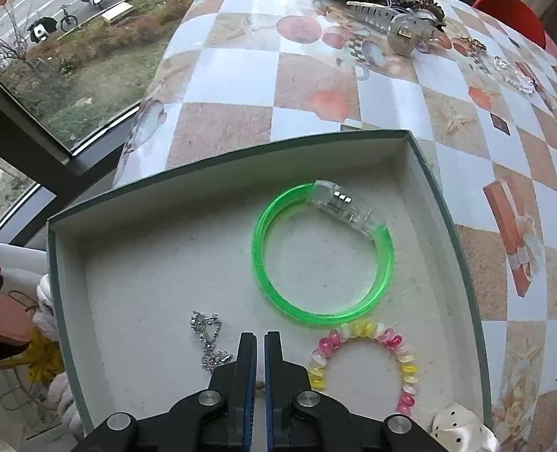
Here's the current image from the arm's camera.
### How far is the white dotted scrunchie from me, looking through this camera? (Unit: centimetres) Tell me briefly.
Looks like 9.3 centimeters.

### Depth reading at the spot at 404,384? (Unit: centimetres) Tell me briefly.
13.8 centimeters.

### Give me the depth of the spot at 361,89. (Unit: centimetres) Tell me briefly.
20.5 centimeters from the camera.

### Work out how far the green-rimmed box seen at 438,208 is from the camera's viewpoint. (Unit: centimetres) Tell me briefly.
The camera is 14.3 centimeters from the green-rimmed box seen at 438,208.

